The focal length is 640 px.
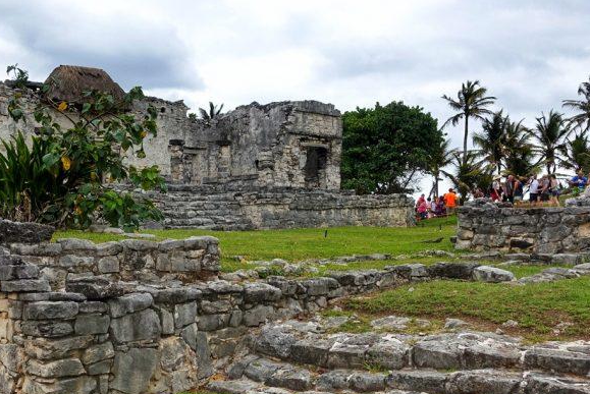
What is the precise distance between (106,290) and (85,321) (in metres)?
0.33

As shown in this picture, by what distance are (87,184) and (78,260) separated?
2897 mm

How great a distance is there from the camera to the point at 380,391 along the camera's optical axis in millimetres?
5385

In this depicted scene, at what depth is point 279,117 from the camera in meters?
27.5

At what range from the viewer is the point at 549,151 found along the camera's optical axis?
4130 centimetres

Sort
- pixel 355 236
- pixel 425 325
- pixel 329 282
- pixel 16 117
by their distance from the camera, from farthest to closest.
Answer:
1. pixel 355 236
2. pixel 16 117
3. pixel 329 282
4. pixel 425 325

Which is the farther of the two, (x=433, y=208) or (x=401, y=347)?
(x=433, y=208)

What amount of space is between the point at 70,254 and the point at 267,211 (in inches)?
495

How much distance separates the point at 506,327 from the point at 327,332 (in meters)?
1.76

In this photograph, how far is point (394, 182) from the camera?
144 feet

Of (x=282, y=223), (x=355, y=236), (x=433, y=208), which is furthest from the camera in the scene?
(x=433, y=208)

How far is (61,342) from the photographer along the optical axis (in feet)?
16.9

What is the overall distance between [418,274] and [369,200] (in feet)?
44.6

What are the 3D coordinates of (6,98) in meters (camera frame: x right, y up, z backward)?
(-9.54, 3.27, -20.71)

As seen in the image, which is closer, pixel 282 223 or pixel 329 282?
pixel 329 282

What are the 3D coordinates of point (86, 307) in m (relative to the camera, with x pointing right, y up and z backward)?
(-1.80, -0.95, -5.33)

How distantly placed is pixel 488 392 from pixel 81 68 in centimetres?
2452

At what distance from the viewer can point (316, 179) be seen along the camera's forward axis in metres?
29.1

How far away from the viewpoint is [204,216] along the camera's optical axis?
17.7 m

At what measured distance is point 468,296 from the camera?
7373 mm

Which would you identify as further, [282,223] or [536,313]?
[282,223]

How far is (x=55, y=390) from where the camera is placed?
505cm

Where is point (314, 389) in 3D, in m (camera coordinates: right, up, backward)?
(0.17, -1.74, -5.70)
